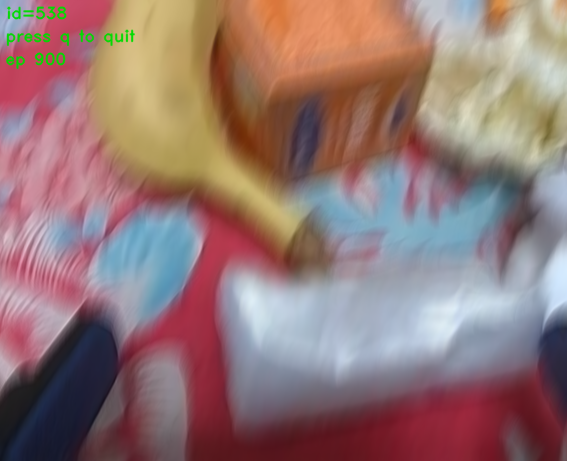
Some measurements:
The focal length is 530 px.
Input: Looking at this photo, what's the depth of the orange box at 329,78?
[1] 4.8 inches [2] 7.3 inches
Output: 1
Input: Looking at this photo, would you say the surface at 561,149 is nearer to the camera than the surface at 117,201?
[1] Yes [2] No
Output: 1
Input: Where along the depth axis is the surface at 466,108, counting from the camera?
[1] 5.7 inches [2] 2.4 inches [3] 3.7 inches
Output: 1
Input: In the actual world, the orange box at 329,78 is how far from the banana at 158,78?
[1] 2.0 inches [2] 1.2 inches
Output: 1
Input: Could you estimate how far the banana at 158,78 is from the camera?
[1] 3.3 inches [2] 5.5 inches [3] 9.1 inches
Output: 2
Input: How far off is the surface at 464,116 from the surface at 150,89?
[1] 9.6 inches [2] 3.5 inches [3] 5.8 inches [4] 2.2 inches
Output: 2
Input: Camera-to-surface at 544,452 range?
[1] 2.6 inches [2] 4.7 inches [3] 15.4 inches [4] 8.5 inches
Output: 2
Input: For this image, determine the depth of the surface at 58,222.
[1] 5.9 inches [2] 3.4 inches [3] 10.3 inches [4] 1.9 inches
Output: 1
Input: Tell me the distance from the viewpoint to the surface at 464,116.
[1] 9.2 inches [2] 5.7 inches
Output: 2
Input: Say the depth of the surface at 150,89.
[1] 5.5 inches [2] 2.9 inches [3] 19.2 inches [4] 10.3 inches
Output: 1
